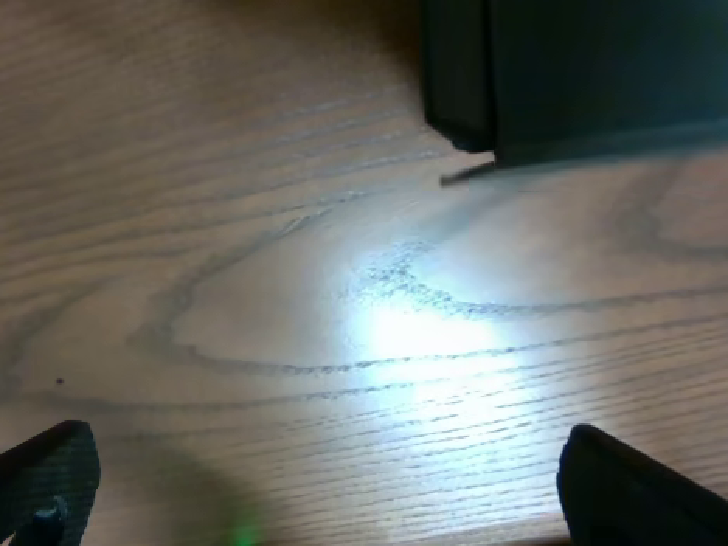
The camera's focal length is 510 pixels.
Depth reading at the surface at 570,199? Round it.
20 centimeters
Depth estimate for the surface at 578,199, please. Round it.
20 centimeters
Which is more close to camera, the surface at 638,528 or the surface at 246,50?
the surface at 638,528
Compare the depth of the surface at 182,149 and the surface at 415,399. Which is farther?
the surface at 415,399
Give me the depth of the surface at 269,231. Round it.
21 centimeters
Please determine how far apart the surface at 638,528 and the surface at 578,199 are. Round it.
15 centimeters
